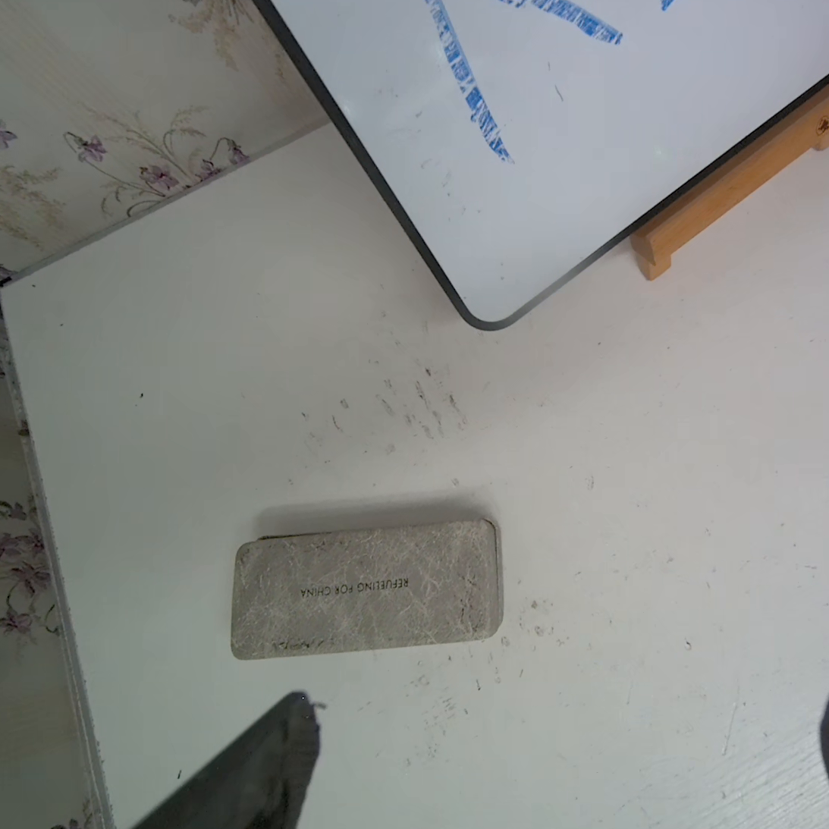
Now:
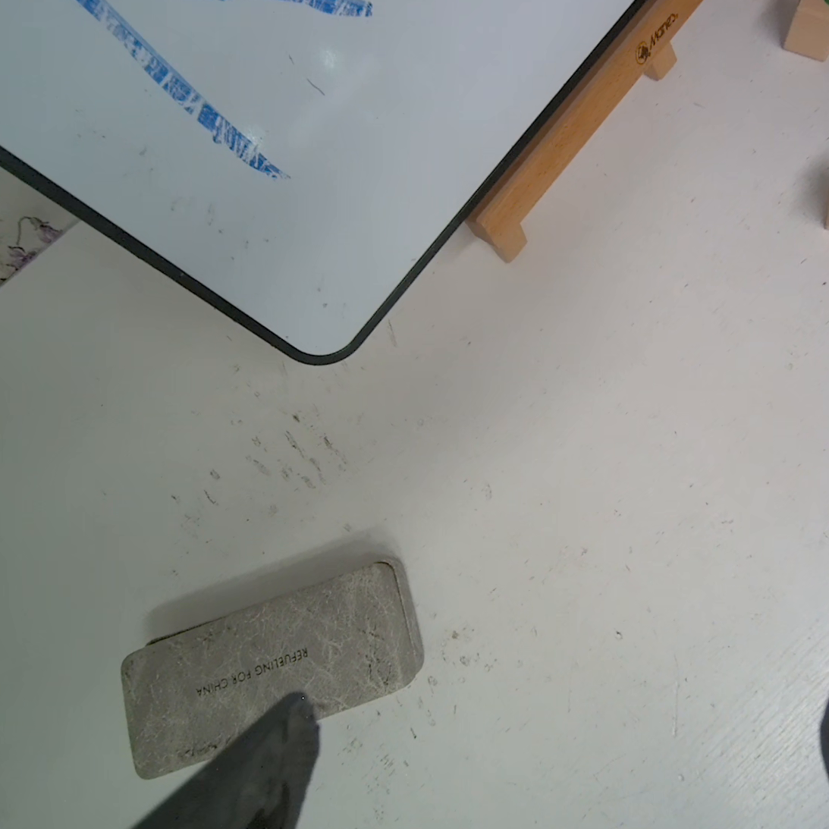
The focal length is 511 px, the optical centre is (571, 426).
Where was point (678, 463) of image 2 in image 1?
[774, 501]
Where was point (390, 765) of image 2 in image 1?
[450, 709]
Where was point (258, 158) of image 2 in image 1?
[497, 141]
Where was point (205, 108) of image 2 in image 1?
[474, 91]
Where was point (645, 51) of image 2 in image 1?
[824, 125]
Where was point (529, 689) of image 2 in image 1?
[593, 673]
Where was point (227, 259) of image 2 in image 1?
[445, 219]
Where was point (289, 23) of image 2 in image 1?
[558, 36]
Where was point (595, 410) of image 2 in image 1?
[705, 433]
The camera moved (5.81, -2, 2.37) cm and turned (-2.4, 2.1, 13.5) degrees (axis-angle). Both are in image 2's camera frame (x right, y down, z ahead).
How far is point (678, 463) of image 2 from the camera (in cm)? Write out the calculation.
Same point in image 1: (774, 501)
Lens distortion: small
Corrected for the turn = (774, 501) rotated by (2.4, -2.1, -13.5) degrees = (761, 432)
Disparity in x = 761 - 678 = 83 px
Pixels from centre = 761 - 571 = 190 px
Depth = (focal length × move right - pixels from centre × move ahead) / disparity = (511 × 5.81 - 190 × 2.37) / 83 = (2968.91 - 450.3) / 83 = 2518.61 / 83 = 30.3 cm
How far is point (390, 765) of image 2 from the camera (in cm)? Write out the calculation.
Same point in image 1: (450, 709)
Lens distortion: small, but non-square pixels can throw off triangulation
Depth by eye ≈ 29.8 cm
